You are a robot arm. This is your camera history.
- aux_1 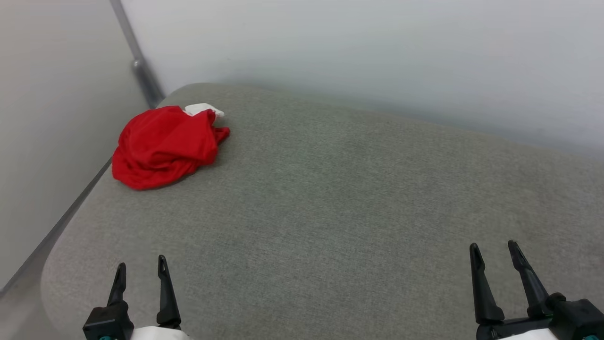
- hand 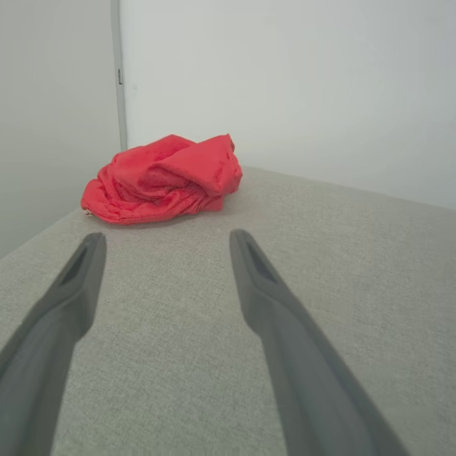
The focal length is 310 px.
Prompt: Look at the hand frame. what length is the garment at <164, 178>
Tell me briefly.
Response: That's around 19.6 cm.

